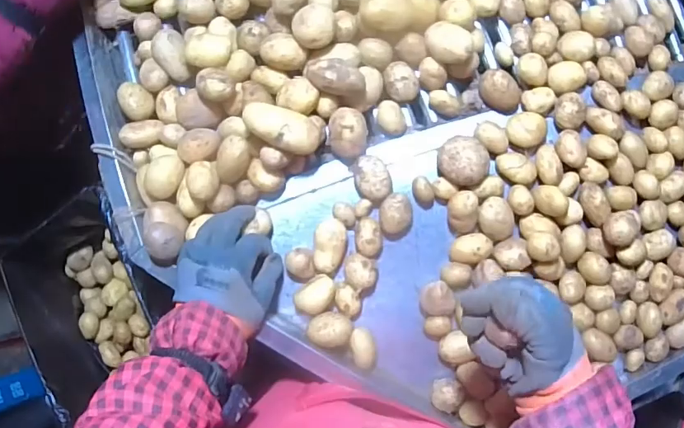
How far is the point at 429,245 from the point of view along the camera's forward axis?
591mm

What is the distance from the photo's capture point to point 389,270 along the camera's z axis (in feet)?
1.946

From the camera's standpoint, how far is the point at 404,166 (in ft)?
1.912

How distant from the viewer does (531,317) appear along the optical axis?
355 millimetres

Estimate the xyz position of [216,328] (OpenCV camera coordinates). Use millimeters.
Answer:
(-125, 109, 481)

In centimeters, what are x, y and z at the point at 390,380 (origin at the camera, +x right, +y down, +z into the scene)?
(5.8, 19.9, 58.4)

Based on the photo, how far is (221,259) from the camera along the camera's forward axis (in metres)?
0.516

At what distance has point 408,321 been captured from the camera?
588mm

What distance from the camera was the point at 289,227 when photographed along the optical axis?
601mm

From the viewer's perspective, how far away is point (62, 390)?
744 mm

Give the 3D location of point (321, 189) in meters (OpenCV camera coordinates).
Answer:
(-0.024, -0.029, 0.605)

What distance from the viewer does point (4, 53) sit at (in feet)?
1.518
